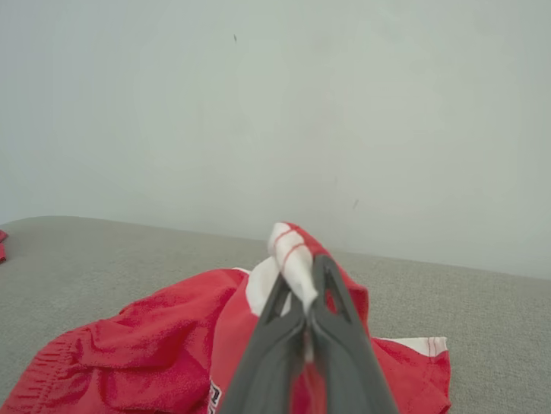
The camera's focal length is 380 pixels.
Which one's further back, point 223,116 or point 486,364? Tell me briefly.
Of point 223,116 and point 486,364, the camera is farther from point 223,116.
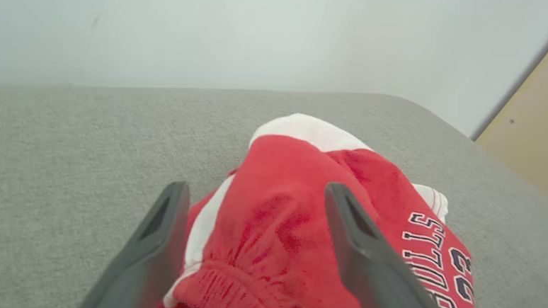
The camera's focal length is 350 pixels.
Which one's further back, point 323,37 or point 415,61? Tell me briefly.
Of point 323,37 and point 415,61, the camera is farther from point 415,61.
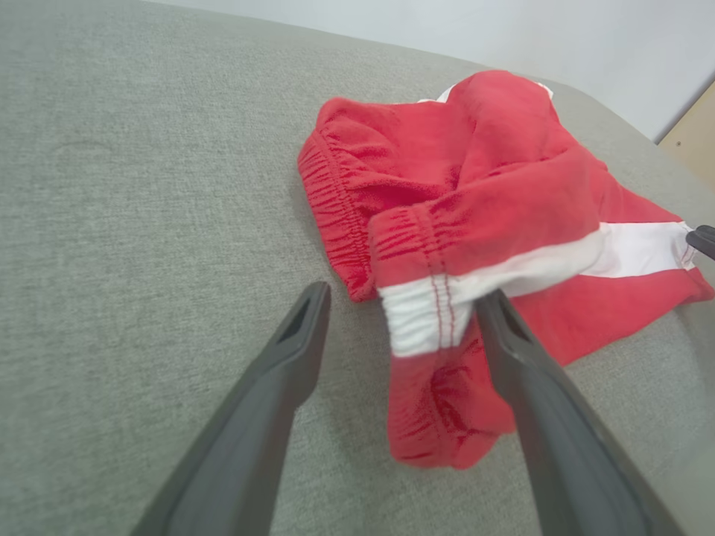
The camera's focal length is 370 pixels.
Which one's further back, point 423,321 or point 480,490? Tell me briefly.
Of point 423,321 and point 480,490, the camera is farther from point 480,490.
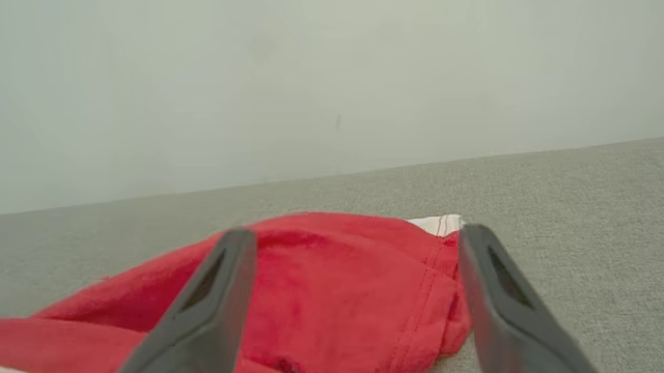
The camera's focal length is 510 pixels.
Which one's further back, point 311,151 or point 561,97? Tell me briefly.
Of point 311,151 and point 561,97, the camera is farther from point 311,151.
